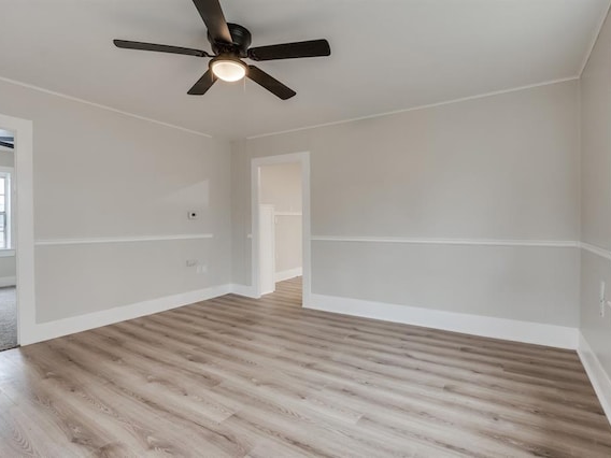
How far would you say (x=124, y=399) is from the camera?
213 centimetres

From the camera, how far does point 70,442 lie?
5.62ft

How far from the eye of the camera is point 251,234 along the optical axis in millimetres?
4979

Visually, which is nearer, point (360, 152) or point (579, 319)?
point (579, 319)

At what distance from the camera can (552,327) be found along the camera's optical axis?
116 inches

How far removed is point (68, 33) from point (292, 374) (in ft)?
9.60

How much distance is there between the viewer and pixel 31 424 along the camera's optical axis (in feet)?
6.15

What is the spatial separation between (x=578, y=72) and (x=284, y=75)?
100 inches

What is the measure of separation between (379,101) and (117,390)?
350 cm

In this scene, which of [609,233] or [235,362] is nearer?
[609,233]

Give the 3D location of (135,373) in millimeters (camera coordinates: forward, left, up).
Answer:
(2490, 1340, -1136)

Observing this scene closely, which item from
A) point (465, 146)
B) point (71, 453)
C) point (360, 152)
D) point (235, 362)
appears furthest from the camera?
point (360, 152)

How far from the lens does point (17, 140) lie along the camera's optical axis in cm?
301

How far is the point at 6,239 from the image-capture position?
6190mm

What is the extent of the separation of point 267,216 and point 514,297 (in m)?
3.53

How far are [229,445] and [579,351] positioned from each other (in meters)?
3.00

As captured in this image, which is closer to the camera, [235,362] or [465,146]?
[235,362]

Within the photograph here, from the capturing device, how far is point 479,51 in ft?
7.92

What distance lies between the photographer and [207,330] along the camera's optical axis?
348 centimetres

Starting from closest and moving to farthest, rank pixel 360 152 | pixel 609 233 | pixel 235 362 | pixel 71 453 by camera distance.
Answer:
pixel 71 453
pixel 609 233
pixel 235 362
pixel 360 152

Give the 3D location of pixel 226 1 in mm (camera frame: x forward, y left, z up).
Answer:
(1849, 462, 1327)

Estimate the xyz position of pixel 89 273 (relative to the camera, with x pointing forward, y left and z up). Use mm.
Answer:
(3537, 2405, -498)

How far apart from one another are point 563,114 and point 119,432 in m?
4.19
